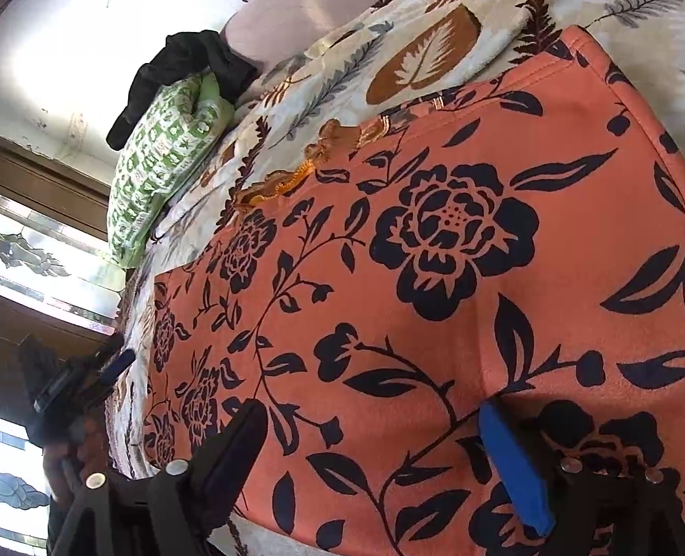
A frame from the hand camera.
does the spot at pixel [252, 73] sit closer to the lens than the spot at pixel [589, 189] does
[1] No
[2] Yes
1
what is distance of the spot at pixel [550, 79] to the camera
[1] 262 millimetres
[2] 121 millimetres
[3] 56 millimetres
2
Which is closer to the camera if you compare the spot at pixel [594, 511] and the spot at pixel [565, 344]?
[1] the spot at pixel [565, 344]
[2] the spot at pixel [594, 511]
2
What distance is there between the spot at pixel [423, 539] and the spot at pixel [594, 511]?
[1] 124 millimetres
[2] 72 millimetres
2
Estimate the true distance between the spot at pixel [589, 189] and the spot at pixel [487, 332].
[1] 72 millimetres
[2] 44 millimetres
1
